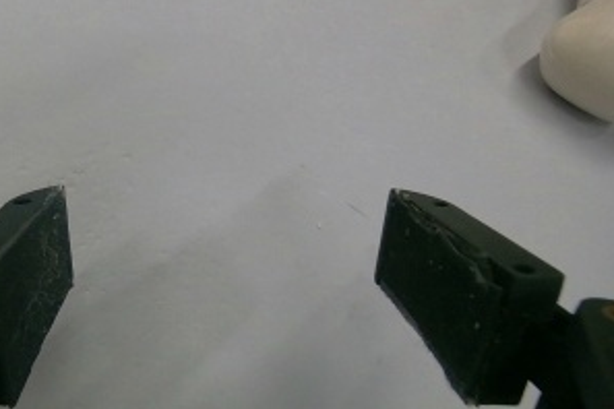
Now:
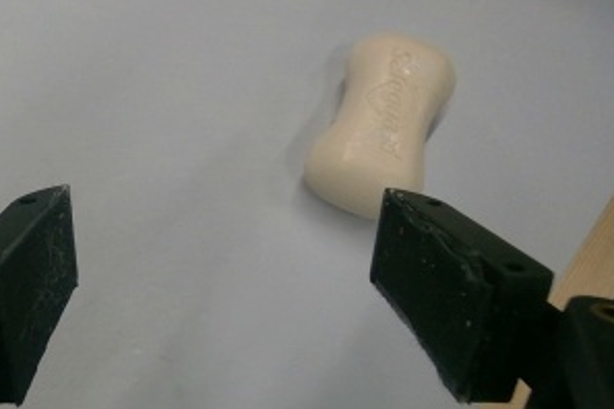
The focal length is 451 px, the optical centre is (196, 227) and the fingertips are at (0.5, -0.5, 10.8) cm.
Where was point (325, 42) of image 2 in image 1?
out of view
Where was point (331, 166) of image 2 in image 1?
[591, 40]
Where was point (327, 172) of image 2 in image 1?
[577, 53]
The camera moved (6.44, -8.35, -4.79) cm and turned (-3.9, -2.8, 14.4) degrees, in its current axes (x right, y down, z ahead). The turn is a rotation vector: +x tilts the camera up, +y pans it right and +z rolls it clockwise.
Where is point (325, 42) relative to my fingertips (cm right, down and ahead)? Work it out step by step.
Match in image 1: out of view, so can't triangulate
Depth ≈ 24.0 cm
Right of the camera ≈ 6.9 cm
Down from the camera ≈ -10.0 cm
From the fingertips = (right, down, depth) − fingertips = (6.9, -10.0, 24.0) − (0.5, -0.5, 10.8) = (6.4, -9.5, 13.2) cm
Between the fingers? no
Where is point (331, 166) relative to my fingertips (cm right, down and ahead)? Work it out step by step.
Match in image 1: (591, 40)
Lens distortion: small
Corrected for the turn = (591, 40) rotated by (3.9, 2.8, -14.4) degrees = (579, -111)
Disparity in y = -111 − 166 = -277 px
Pixels from centre = -111 − 227 = -338 px
Depth = (focal length × move down − pixels from centre × move ahead) / disparity = (451 × (-8.35) − (-338) × (-4.79)) / (-277) = (-3765.85 − 1619.02) / (-277) = -5384.87 / (-277) = 19.4 cm
Right of the camera = (x − centre x) × depth / focal length = (331 − 196) × 19.4 / 451 = 5.8 cm
Down from the camera = (y − centre y) × depth / focal length = (166 − 227) × 19.4 / 451 = -2.6 cm
From the fingertips = (right, down, depth) − fingertips = (5.8, -2.6, 19.4) − (0.5, -0.5, 10.8) = (5.3, -2.1, 8.6) cm
Between the fingers? no
